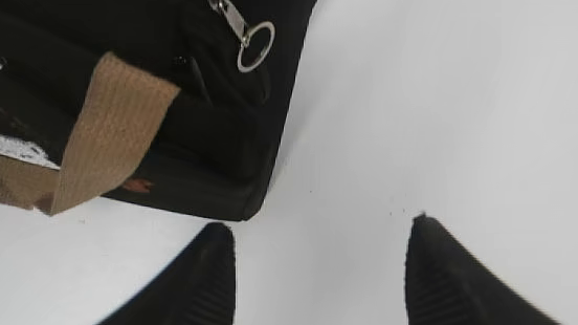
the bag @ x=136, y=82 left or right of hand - Left.
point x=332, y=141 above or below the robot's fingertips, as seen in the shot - Above.
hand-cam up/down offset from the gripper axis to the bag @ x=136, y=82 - 28 mm up.
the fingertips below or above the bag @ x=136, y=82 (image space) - Below.
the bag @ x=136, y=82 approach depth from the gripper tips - 56 mm.
